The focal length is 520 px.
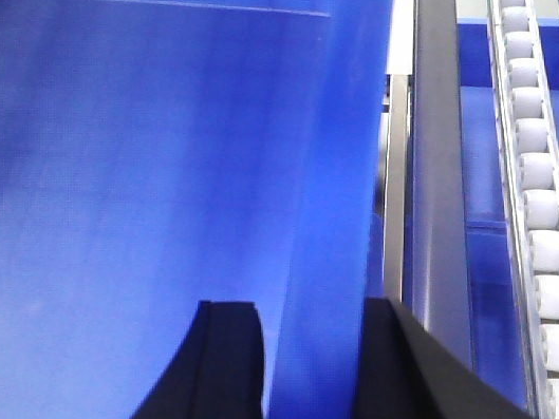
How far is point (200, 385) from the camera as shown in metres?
0.085

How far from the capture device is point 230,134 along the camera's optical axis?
0.972ft

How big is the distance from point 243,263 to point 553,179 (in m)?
0.292

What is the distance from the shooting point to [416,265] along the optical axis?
1.153 ft

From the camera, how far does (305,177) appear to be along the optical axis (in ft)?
0.382

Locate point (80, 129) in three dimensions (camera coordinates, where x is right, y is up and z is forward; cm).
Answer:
(-11.5, 4.7, 30.5)

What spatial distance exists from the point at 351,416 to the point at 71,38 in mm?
314

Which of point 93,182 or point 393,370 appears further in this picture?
point 93,182

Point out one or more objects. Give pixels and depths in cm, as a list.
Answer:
- white roller track (541, 221): 40.5 cm

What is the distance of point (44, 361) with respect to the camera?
0.862 feet

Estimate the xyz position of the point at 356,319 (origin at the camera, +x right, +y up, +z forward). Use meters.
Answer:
(0.014, -0.019, 0.093)

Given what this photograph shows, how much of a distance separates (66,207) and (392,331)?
0.236 meters

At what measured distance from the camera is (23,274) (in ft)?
0.918

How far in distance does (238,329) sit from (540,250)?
35.1cm

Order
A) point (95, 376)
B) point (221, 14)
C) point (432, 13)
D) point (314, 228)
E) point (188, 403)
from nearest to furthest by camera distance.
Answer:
1. point (188, 403)
2. point (314, 228)
3. point (95, 376)
4. point (221, 14)
5. point (432, 13)

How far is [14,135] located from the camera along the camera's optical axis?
310mm

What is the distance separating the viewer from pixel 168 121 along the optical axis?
0.301 metres
